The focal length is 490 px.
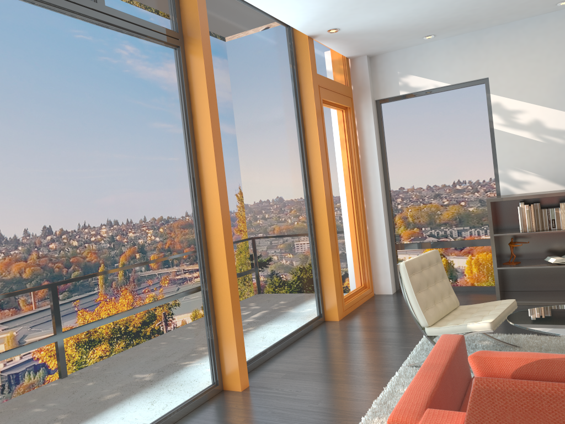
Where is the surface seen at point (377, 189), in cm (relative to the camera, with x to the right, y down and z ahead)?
(124, -24, 644)

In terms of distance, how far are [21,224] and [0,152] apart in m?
0.37

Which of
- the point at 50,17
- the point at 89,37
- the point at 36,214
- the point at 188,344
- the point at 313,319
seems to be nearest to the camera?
the point at 36,214

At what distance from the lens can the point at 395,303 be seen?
5922 mm

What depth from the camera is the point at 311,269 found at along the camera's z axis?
17.6 ft

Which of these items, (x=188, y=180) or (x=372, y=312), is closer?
(x=188, y=180)

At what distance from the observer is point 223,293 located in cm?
370

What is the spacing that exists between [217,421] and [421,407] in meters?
1.91

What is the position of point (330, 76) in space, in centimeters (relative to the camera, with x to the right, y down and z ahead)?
(60, -164, 611)

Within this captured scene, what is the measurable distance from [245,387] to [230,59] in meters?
2.74

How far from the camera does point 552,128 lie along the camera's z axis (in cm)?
555

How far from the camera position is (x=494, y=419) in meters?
1.46

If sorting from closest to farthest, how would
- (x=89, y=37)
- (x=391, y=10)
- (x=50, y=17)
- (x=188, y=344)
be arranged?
(x=50, y=17)
(x=89, y=37)
(x=188, y=344)
(x=391, y=10)

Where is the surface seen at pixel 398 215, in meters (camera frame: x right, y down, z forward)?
(1.55, 0.10, 6.53)

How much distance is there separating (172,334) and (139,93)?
65.3 inches

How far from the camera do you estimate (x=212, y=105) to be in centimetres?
368

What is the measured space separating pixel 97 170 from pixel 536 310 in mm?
3005

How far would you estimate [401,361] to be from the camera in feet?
12.9

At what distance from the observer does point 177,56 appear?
144 inches

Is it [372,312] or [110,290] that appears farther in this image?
[372,312]

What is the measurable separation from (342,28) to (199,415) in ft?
13.2

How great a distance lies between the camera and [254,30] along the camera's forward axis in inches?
186

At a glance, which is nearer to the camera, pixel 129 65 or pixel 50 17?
pixel 50 17
